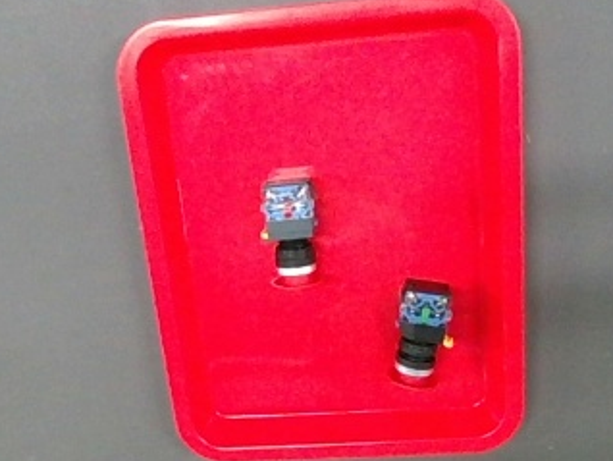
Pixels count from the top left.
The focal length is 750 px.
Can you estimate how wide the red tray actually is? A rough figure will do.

Approximately 27 cm.

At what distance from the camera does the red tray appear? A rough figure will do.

Approximately 52 cm.

